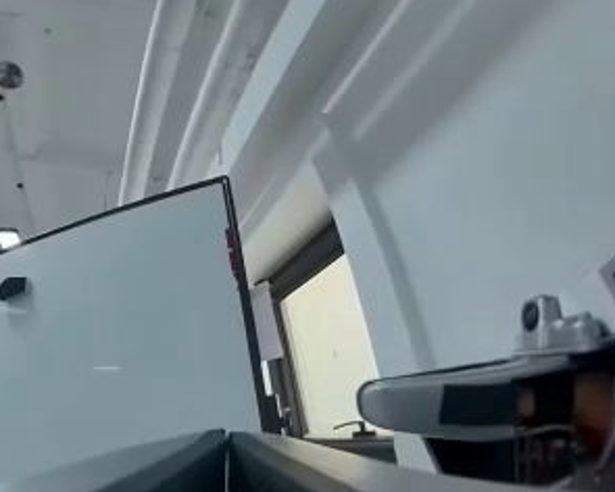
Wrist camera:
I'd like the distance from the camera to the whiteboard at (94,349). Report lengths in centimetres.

~62.9 centimetres

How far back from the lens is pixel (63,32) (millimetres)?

~1491 millimetres

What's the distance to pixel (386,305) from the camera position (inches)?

~28.4 inches

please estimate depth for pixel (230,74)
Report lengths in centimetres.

~87.8 centimetres

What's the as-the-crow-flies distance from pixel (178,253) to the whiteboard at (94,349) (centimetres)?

~32.8 centimetres

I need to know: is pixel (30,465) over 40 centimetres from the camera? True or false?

True

